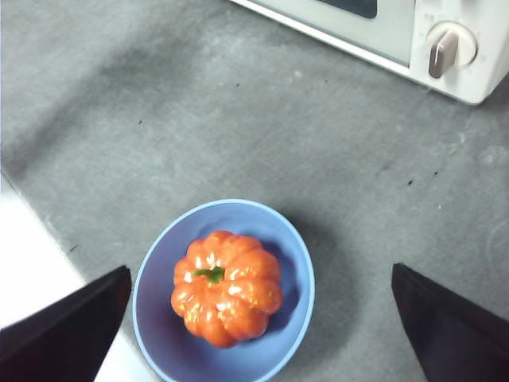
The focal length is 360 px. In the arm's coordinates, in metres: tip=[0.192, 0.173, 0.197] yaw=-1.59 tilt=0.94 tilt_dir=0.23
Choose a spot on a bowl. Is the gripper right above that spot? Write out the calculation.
Bowl: at (300, 254)
Where the gripper would land: (334, 345)
Error right in the picture ≈ -0.014 m
Error up in the picture ≈ 0.058 m
Picture right, in the arm's axes = (cos(yaw), sin(yaw)) = (cos(-1.59), sin(-1.59)) = (-0.019, -1.000)
Picture up, in the arm's axes = (-sin(yaw), cos(yaw)) = (1.000, -0.019)
Move = error right · picture right + error up · picture up = -0.014 · (-0.019, -1.000) + 0.058 · (1.000, -0.019) = (0.058, 0.013) m
Goal = tip + move = (0.192, 0.173) + (0.058, 0.013) = (0.250, 0.186) m
Length of the move = √(0.058² + 0.013²) = 0.059 m
Lined up (within 0.02 m)? 0.059 ≥ 0.02, so no
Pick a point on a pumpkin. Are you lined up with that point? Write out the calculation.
Pumpkin: at (226, 290)
Where the gripper would land: (334, 345)
Error right in the picture ≈ -0.063 m
Error up in the picture ≈ 0.028 m
Picture right, in the arm's axes = (cos(yaw), sin(yaw)) = (cos(-1.59), sin(-1.59)) = (-0.019, -1.000)
Picture up, in the arm's axes = (-sin(yaw), cos(yaw)) = (1.000, -0.019)
Move = error right · picture right + error up · picture up = -0.063 · (-0.019, -1.000) + 0.028 · (1.000, -0.019) = (0.029, 0.062) m
Goal = tip + move = (0.192, 0.173) + (0.029, 0.062) = (0.221, 0.235) m
Length of the move = √(0.029² + 0.062²) = 0.068 m
Lined up (within 0.02 m)? 0.068 ≥ 0.02, so no
